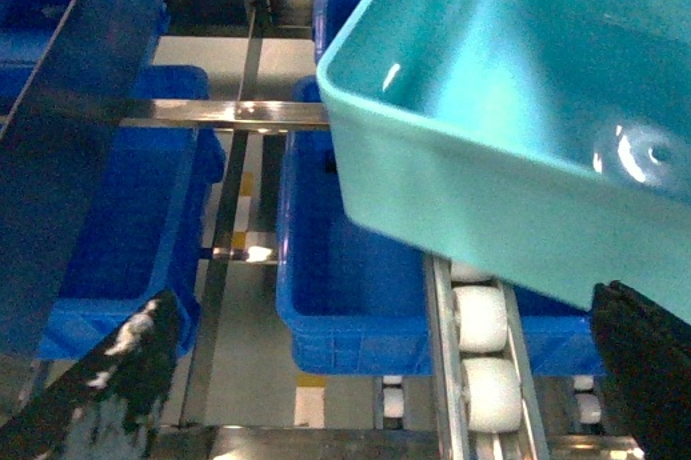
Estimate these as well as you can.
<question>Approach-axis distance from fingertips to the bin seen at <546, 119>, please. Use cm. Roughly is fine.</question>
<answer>25</answer>
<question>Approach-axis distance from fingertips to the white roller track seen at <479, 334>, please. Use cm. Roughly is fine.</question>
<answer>10</answer>
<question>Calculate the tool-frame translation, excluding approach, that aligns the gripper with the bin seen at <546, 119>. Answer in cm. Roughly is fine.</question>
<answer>right 13, down 7</answer>
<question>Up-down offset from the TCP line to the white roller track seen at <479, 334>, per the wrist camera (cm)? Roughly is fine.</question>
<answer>down 11</answer>
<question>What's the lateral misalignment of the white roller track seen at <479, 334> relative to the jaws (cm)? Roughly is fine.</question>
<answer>right 6</answer>
